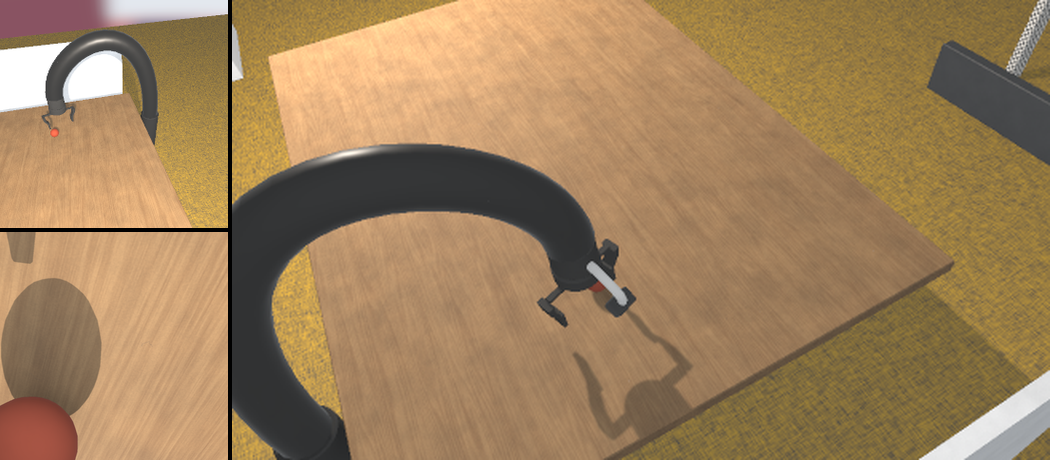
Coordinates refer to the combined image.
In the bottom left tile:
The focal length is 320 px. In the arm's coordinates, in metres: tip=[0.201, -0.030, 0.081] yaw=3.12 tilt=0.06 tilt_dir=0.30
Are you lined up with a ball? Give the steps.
Ball: at (27, 435)
Where the gripper would land: (141, 378)
Error right in the image ≈ -0.039 m
Error up in the image ≈ -0.006 m
Image right, in the arm's axes = (cos(yaw), sin(yaw)) = (cos(3.12), sin(3.12)) = (-1.000, 0.022)
Image up, in the arm's axes = (-sin(yaw), cos(yaw)) = (-0.022, -1.000)
Move = error right × image right + error up × image up = -0.039 × (-1.000, 0.022) + (-0.006) × (-0.022, -1.000) = (0.039, 0.005) m
New position = tip + move = (0.201, -0.030) + (0.039, 0.005) = (0.240, -0.025) m
Distance to move = √(0.039² + 0.005²) = 0.039 m
Lined up (within 0.02 m)? 0.039 ≥ 0.02, so no
